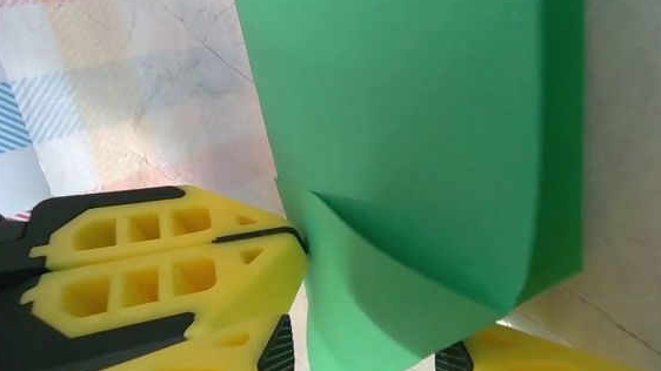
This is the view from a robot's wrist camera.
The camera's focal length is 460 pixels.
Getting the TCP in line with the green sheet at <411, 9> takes 0.8cm right and 6.1cm up.
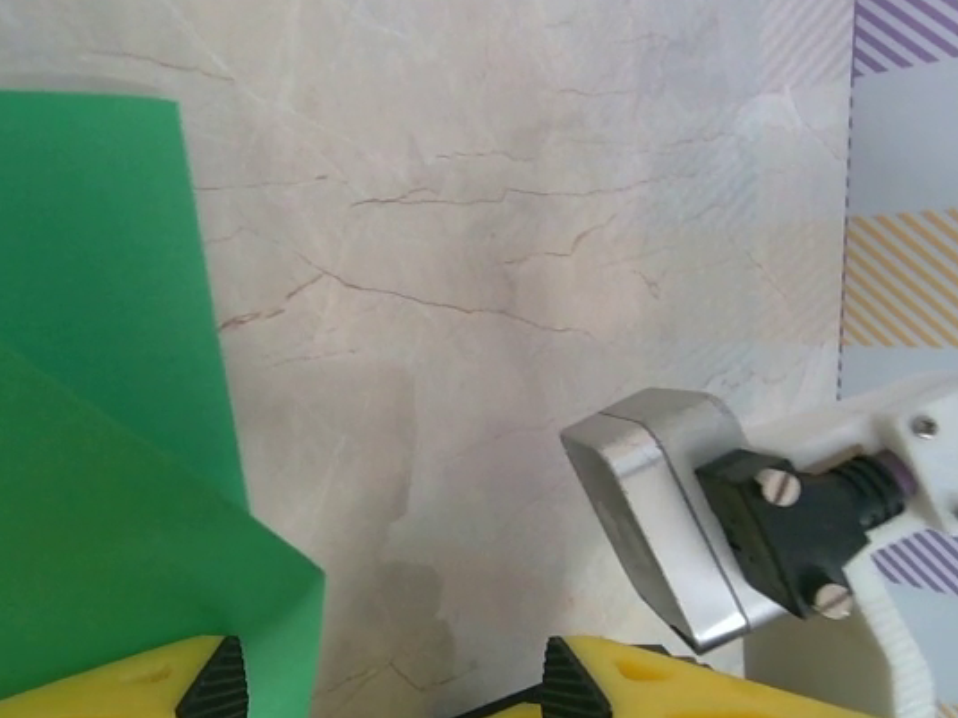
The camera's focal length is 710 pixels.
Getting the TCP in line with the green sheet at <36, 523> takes 4.6cm left and 1.9cm up.
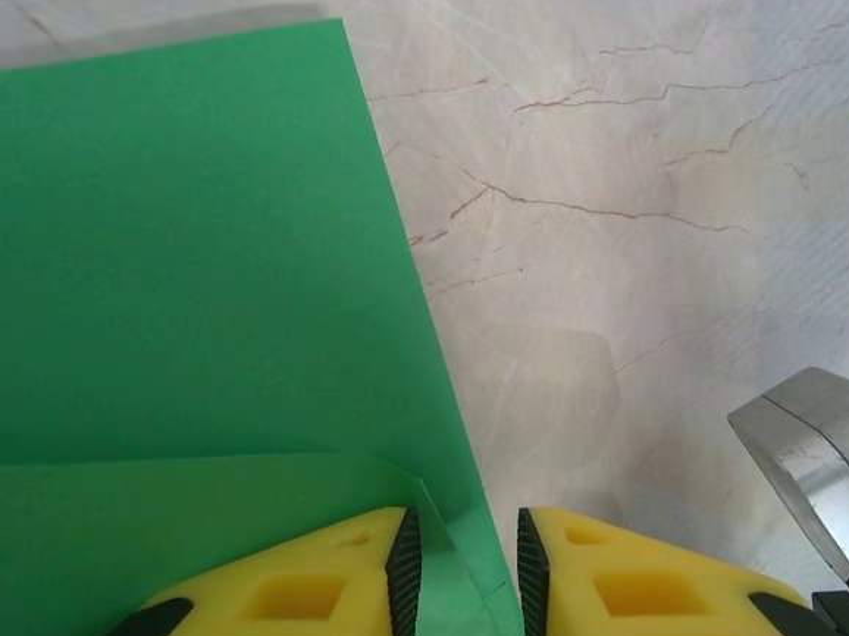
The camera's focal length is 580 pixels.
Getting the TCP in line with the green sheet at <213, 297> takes 3.2cm left and 4.3cm up.
